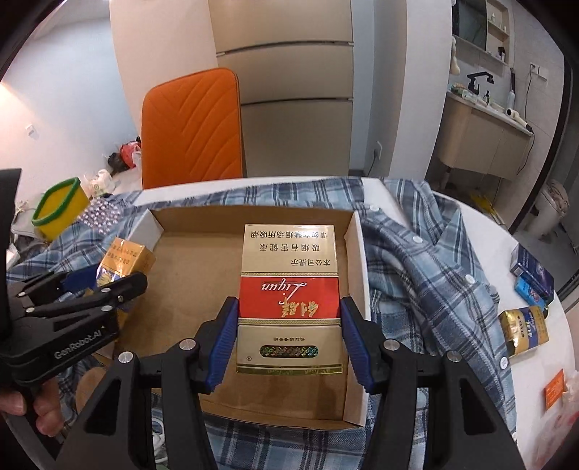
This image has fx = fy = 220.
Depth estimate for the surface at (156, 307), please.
around 19.3 cm
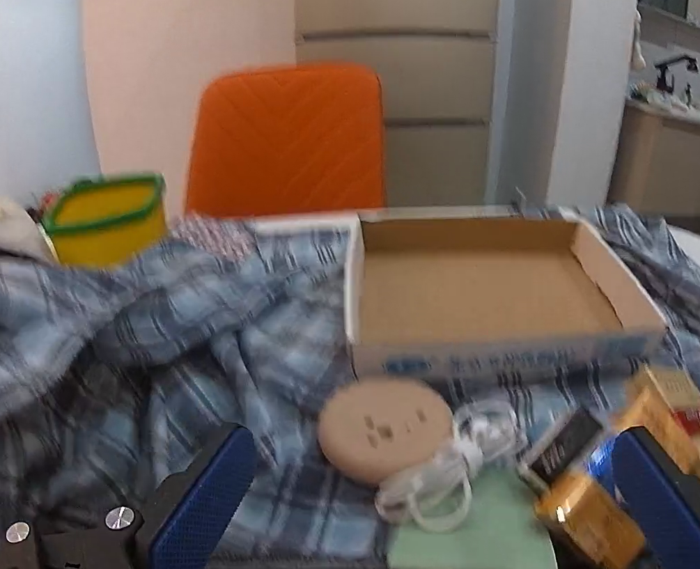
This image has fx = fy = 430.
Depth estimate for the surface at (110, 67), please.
around 135.5 cm
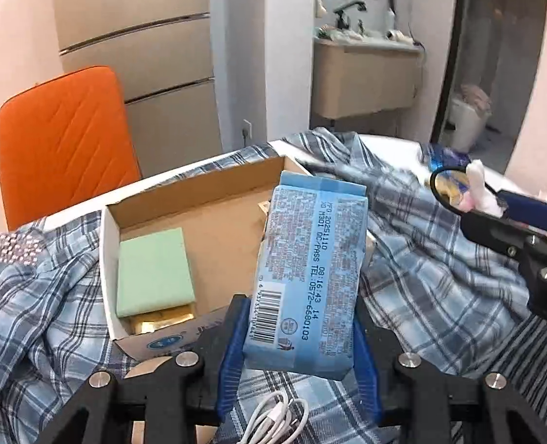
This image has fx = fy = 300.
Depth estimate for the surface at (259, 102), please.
around 128.7 cm
